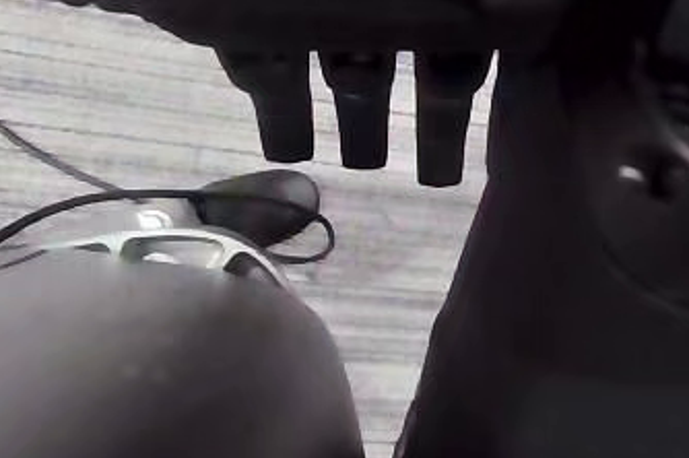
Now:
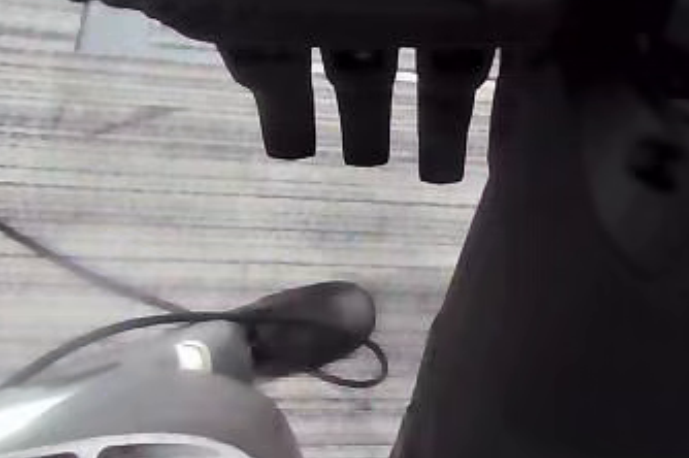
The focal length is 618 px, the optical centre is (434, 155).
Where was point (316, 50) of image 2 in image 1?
on the gripper
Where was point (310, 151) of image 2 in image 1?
on the gripper
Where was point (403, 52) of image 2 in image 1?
on the gripper
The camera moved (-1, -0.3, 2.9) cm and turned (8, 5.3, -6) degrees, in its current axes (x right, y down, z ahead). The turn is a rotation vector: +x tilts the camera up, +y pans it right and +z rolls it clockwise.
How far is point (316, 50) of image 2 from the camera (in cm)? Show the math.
Same point in image 1: it moves with the camera, so can't triangulate
Estimated depth ≈ 6.2 cm
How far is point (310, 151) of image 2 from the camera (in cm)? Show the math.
Same point in image 1: it moves with the camera, so can't triangulate
Estimated depth ≈ 6.1 cm
